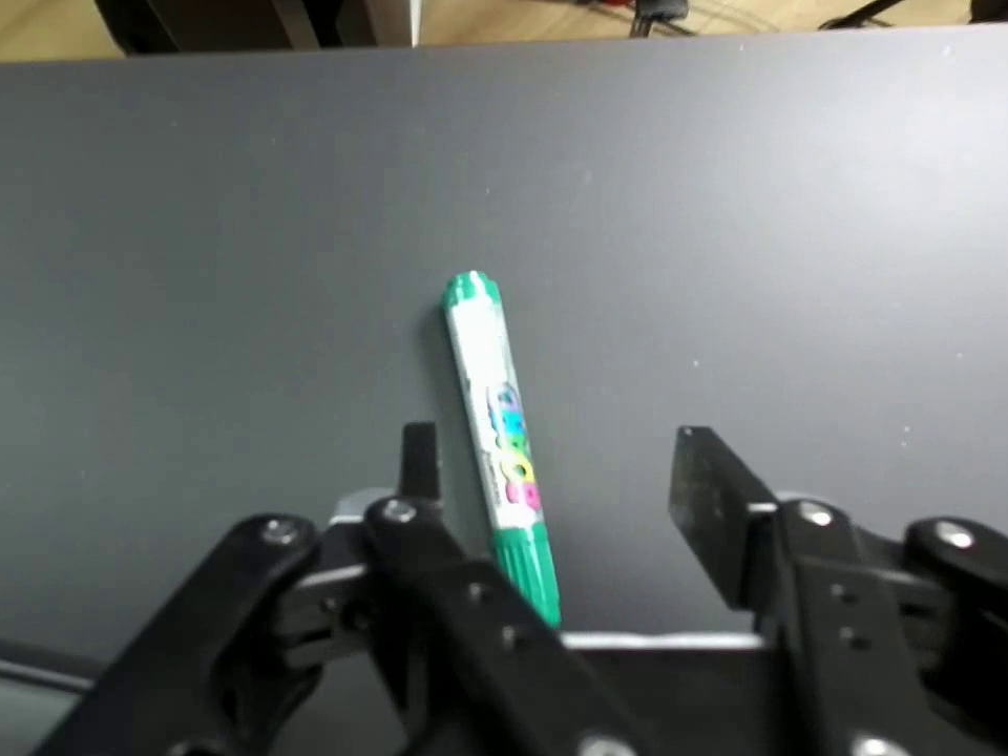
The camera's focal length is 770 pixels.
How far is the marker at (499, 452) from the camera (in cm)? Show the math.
True size ≈ 1.8 cm
Edges: (475, 457), (530, 446)
Size in pixels = sqrt((530 - 475)^2 + (457 - 446)^2) = 56 px
Depth = focal length * true size / size in pixels = 770 * 1.8 / 56 = 24.8 cm
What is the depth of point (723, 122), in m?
0.280
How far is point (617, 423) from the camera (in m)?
0.262
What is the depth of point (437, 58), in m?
0.299
